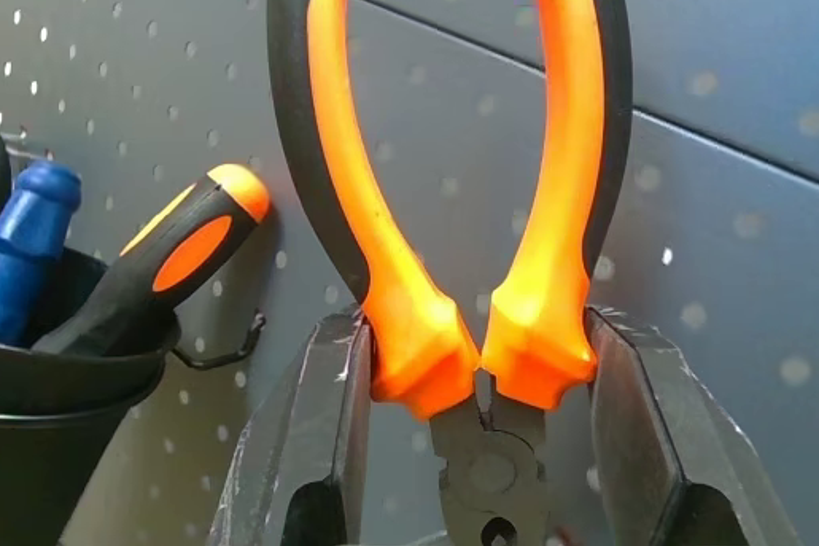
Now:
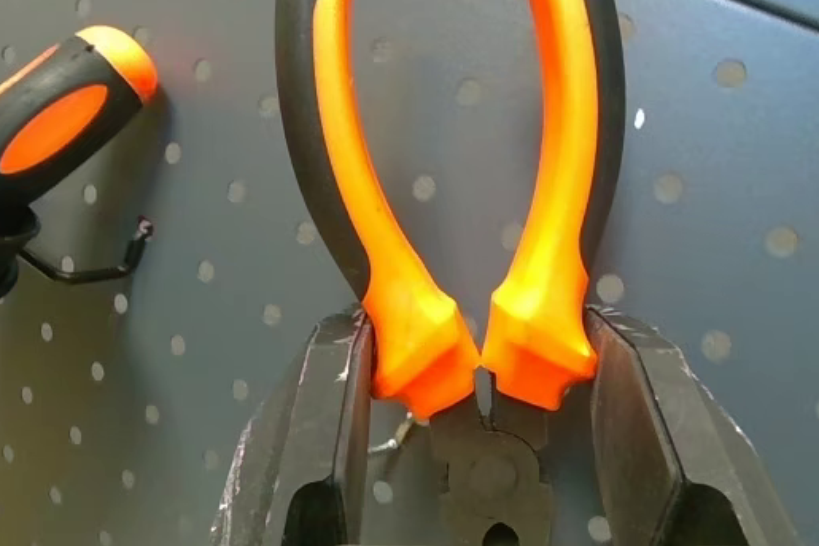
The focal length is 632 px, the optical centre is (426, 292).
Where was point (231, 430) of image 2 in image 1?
hidden
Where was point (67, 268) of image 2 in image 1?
[199, 349]
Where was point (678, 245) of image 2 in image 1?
[701, 370]
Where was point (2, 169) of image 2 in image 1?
[155, 288]
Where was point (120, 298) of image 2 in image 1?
[239, 375]
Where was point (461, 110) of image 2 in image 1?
[516, 241]
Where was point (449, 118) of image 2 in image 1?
[505, 247]
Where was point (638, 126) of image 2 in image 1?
[666, 264]
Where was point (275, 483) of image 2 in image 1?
on the gripper
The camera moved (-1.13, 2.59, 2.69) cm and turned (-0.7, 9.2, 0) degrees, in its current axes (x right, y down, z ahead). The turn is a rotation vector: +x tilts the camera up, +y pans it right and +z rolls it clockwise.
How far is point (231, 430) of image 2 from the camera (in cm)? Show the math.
Match in image 1: hidden, so can't triangulate
Depth ≈ 17.9 cm
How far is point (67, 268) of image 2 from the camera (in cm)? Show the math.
Match in image 1: (199, 349)
Lens distortion: small
With the camera's turn undone = (199, 349) rotated by (0.7, -9.2, 0) degrees = (77, 345)
Shift in y = 345 - 268 = 77 px
Pixels from centre = 345 - 292 = 53 px
Depth = (focal length × move down - pixels from centre × move ahead) / shift = (632 × 2.59 - 53 × 2.69) / 77 = (1636.88 - 142.57) / 77 = 1494.31 / 77 = 19.4 cm
